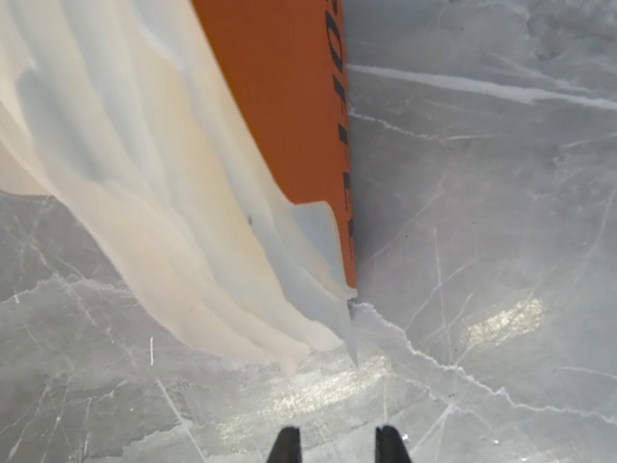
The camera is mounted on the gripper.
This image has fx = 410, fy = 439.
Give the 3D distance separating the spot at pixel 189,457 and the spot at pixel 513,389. 14.3 cm
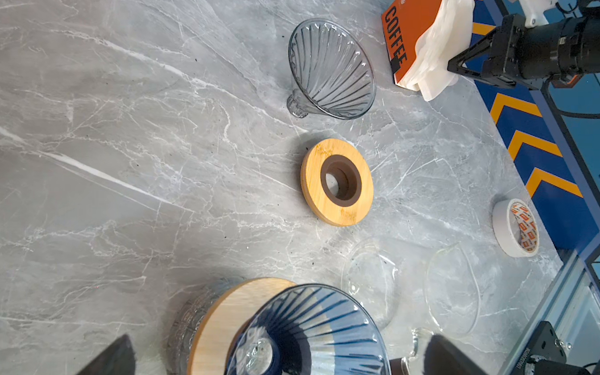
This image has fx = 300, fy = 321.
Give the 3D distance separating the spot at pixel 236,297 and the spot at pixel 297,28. 24.6 cm
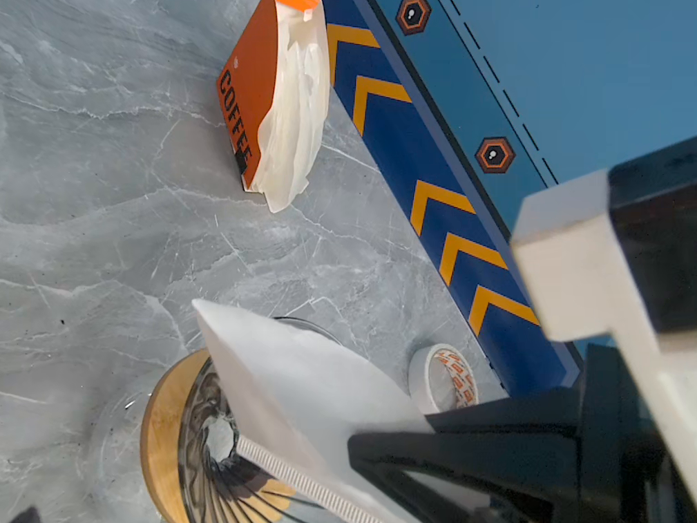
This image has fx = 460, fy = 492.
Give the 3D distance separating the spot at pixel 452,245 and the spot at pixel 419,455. 56.8 cm
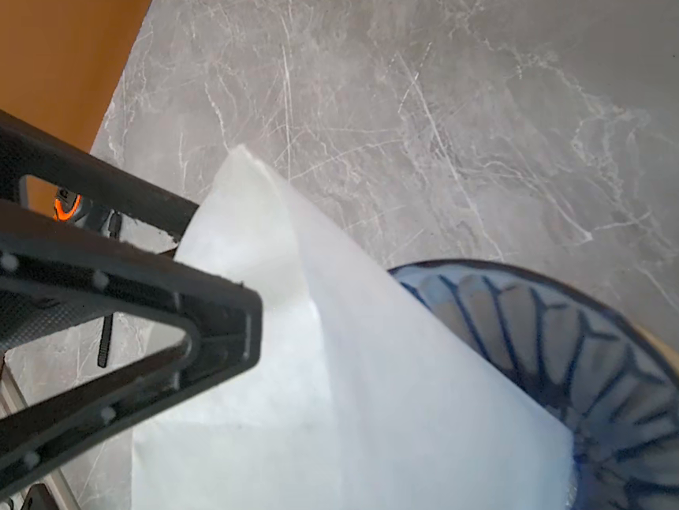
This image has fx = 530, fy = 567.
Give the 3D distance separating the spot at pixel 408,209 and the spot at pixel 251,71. 17.6 cm
